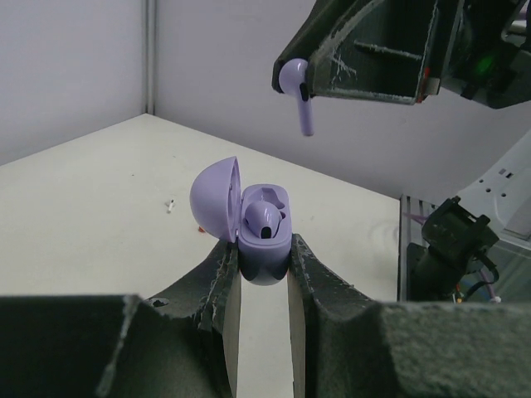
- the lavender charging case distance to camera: 5 inches
